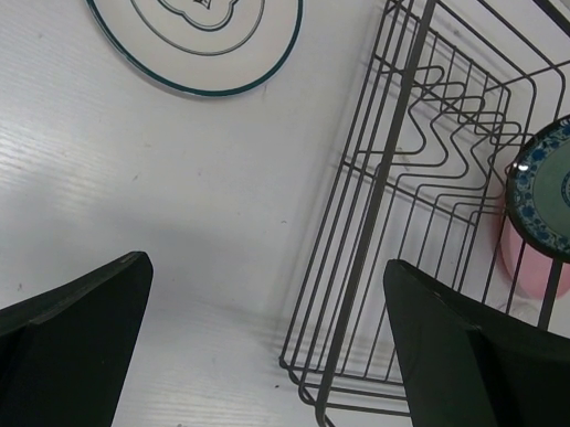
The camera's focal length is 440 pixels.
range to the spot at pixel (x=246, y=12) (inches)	14.3
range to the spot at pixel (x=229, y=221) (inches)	14.6
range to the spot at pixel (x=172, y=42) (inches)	13.2
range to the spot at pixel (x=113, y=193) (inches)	12.7
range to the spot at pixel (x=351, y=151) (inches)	16.9
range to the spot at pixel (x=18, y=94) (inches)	11.4
